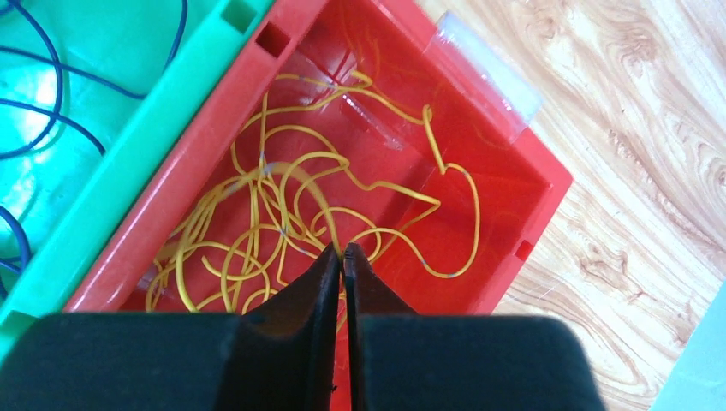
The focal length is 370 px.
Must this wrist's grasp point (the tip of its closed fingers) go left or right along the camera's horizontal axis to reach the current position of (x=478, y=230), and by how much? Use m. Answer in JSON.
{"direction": "right", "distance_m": 0.055}

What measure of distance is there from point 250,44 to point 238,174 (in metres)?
0.084

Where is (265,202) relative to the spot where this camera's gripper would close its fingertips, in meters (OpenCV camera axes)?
(-0.037, -0.020, 0.021)

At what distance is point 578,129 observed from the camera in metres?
0.241

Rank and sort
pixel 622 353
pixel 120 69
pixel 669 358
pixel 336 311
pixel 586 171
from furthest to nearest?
pixel 669 358 > pixel 622 353 > pixel 586 171 > pixel 120 69 > pixel 336 311

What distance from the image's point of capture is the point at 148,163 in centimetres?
8.7

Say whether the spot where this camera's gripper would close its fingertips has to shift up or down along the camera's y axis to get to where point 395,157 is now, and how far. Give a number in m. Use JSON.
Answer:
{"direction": "up", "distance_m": 0.043}

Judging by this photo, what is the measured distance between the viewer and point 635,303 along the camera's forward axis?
0.299m

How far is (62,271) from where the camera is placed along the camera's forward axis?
85 mm

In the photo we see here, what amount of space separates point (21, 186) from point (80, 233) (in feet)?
0.280

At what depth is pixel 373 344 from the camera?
1.24 inches

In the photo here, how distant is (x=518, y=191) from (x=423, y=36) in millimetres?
73

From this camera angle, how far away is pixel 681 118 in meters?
0.276

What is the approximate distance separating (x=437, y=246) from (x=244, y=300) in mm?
95

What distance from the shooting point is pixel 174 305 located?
0.536ft

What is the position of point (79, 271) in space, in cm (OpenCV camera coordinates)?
(-6.7, 1.6, 8.6)

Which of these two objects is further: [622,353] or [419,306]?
[622,353]

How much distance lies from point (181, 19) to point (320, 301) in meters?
0.128

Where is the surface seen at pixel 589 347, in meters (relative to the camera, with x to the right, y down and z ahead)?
(0.182, 0.114, 0.289)

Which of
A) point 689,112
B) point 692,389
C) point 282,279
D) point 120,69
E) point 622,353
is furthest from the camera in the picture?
point 692,389

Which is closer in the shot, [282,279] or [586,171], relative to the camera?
[282,279]

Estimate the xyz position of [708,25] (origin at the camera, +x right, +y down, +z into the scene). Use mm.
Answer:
(253, -129, 266)

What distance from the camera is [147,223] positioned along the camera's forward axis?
0.089 metres

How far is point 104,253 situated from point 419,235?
12.9 centimetres

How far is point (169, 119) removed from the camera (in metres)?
0.087

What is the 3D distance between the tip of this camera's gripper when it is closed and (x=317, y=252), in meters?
0.041

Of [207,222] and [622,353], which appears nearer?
[207,222]
